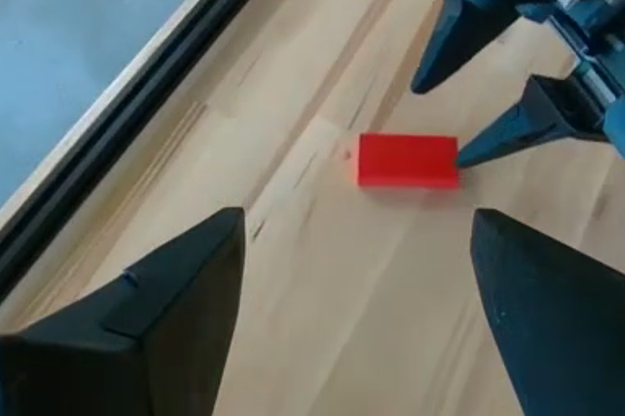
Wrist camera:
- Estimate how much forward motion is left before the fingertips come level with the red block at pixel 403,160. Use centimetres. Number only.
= 20.0
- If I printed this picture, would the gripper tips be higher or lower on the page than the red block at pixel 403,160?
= lower
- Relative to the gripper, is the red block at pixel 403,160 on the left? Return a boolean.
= false
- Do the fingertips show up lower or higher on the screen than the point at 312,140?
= lower
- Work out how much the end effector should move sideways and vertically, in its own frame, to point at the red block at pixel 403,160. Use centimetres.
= 4.0 right / 6.3 down
